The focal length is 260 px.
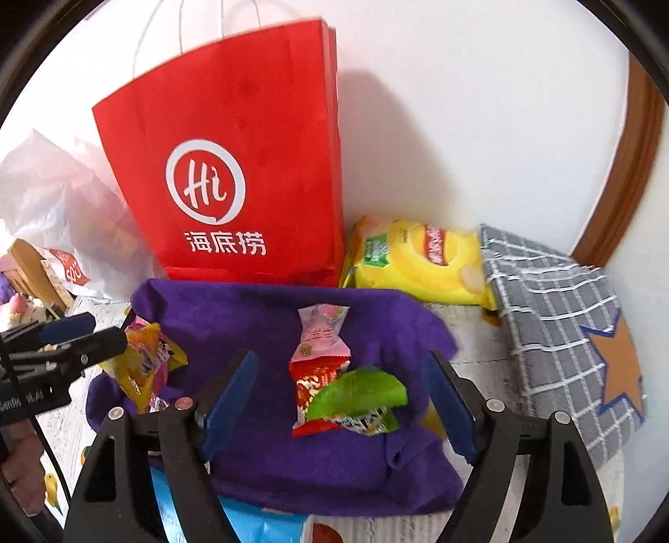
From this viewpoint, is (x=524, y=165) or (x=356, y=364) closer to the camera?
(x=356, y=364)

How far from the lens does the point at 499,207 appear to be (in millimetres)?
312

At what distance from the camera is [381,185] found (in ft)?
1.018

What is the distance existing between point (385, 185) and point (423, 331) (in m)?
0.189

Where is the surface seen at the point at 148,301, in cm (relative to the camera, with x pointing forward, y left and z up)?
(26.5, 24.8, -2.3)

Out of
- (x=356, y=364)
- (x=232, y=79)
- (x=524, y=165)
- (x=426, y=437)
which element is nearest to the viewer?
(x=232, y=79)

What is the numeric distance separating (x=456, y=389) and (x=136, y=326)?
11.09 inches

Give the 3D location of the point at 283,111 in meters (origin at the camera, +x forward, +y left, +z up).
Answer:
(0.138, 0.037, 0.114)

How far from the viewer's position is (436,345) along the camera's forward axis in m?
0.228

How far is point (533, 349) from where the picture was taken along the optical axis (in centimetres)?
19.1

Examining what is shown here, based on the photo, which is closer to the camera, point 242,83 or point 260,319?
point 242,83

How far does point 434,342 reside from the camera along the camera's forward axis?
0.751 feet

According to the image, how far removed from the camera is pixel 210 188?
0.188 meters

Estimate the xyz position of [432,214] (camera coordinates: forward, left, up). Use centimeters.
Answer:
(33.3, -12.8, 9.8)

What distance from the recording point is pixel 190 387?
8.62 inches

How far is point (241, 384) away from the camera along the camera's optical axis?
0.088 metres

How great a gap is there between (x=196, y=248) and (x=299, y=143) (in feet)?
0.539

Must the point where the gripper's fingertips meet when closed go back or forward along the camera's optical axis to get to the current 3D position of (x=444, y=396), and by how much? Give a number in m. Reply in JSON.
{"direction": "back", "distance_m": 0.045}

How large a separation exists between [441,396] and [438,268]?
212 millimetres

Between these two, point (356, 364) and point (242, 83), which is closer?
point (242, 83)

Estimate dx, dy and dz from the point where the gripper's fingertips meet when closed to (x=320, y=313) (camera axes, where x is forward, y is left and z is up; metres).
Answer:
(0.122, 0.020, 0.007)

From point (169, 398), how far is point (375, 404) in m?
0.214

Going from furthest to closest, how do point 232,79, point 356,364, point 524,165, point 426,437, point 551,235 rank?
1. point 551,235
2. point 524,165
3. point 356,364
4. point 426,437
5. point 232,79

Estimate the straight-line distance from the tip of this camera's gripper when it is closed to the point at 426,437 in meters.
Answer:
0.104

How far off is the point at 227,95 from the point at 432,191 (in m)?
0.269

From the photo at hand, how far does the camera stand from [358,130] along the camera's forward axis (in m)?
0.260

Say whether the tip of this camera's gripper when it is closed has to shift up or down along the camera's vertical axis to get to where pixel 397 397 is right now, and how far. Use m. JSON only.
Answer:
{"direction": "down", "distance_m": 0.035}
